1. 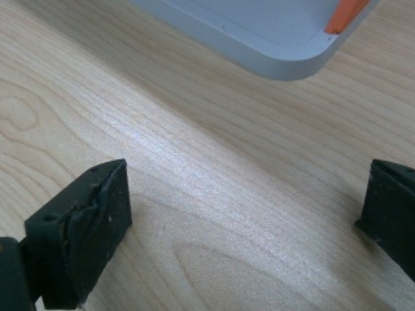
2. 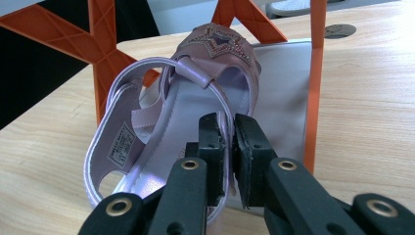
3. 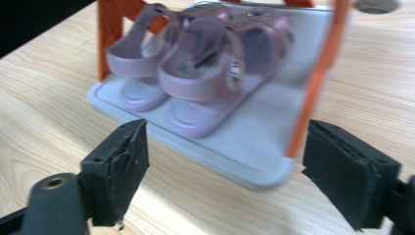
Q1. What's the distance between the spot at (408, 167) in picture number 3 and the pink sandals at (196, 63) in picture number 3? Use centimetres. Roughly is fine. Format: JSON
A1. {"answer_cm": 20}

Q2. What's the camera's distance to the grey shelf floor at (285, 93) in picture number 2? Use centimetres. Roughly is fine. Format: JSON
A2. {"answer_cm": 23}

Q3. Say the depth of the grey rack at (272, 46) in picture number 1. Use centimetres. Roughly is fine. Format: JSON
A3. {"answer_cm": 13}

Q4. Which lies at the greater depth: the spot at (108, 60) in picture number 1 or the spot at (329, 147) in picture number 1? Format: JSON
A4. {"answer": "spot at (108, 60) in picture number 1"}

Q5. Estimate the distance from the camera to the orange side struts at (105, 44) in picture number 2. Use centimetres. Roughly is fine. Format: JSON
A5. {"answer_cm": 26}

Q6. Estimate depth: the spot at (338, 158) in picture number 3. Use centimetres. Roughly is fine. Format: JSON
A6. {"answer_cm": 7}

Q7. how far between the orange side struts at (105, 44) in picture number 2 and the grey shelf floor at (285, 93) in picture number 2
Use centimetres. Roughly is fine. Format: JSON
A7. {"answer_cm": 22}

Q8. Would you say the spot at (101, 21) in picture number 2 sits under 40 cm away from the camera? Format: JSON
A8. {"answer": true}

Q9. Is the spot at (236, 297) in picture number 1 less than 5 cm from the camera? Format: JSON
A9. {"answer": false}

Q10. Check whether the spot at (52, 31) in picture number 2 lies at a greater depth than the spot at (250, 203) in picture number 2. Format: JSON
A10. {"answer": true}

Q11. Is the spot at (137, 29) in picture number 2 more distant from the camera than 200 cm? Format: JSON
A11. {"answer": false}

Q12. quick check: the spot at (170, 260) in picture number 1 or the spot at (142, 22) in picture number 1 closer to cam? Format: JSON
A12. {"answer": "spot at (170, 260) in picture number 1"}

